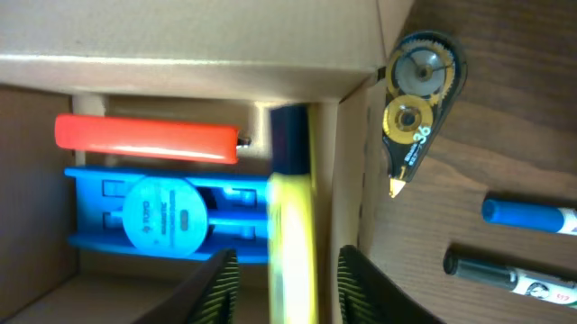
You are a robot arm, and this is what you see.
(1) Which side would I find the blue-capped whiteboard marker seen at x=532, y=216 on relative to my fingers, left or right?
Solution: Right
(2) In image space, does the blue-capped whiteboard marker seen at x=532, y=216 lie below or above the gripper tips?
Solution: Above
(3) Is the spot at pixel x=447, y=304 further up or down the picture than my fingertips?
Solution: Down
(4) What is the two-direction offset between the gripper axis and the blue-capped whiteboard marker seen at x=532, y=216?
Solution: 14.6 cm right, 3.0 cm down
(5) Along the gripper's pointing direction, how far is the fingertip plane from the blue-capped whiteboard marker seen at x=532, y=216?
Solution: Approx. 7.2 cm
